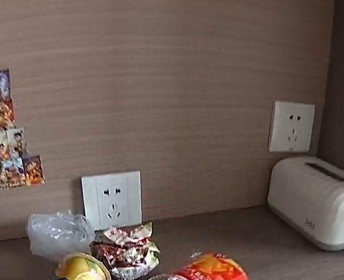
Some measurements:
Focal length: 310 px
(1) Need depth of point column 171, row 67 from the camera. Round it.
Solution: 42 centimeters
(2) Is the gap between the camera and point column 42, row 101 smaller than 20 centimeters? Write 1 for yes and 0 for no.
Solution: 0
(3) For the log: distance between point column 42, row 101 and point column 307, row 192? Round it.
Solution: 39 centimeters
